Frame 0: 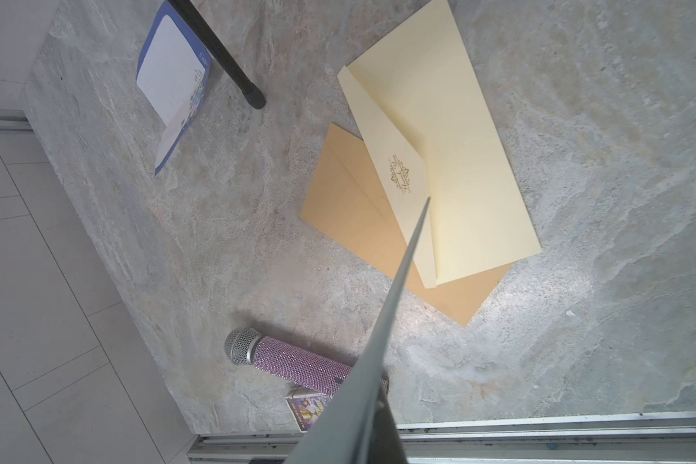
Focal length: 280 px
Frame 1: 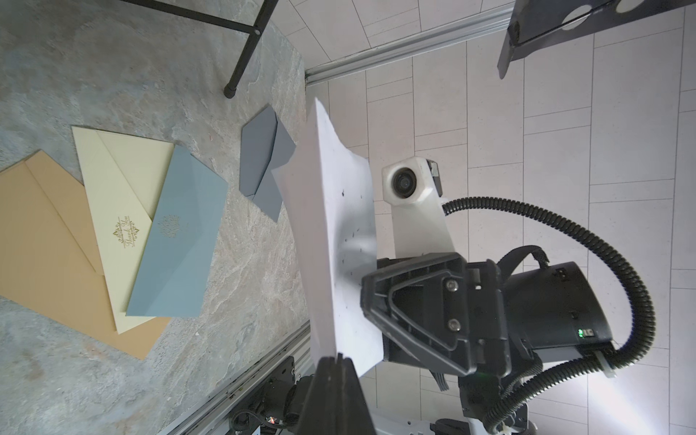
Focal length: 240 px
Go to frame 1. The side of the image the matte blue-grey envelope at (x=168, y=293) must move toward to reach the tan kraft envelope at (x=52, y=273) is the left.
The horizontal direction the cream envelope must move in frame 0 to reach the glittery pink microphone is left.
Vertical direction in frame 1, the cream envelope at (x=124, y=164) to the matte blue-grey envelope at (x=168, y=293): down.
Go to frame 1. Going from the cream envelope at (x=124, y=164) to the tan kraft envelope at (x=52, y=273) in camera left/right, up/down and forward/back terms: 0.9 inches left, 4.5 inches down and 2.2 inches back.
